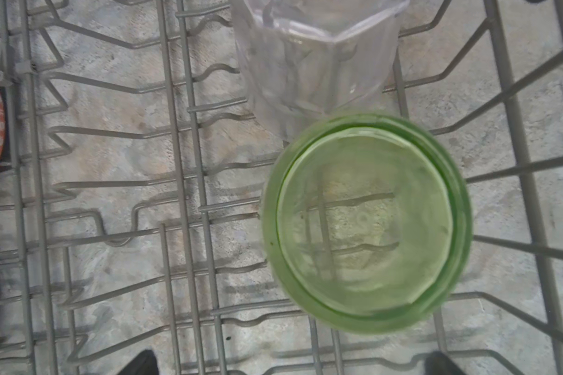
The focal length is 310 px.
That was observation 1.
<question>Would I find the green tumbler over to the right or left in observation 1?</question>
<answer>right</answer>
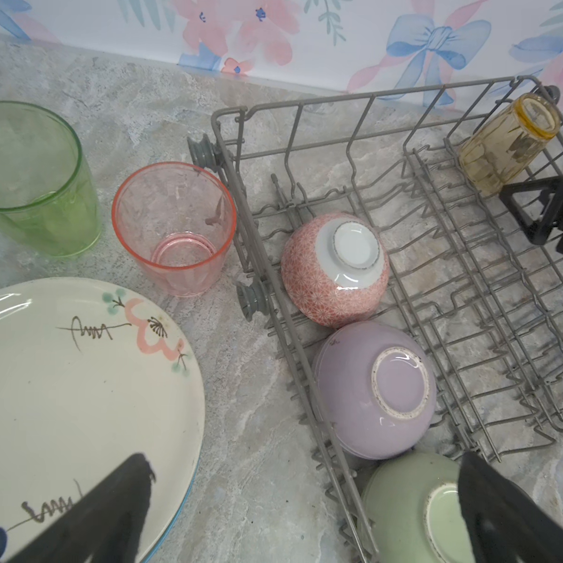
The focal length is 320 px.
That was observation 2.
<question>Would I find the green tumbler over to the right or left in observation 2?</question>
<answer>left</answer>
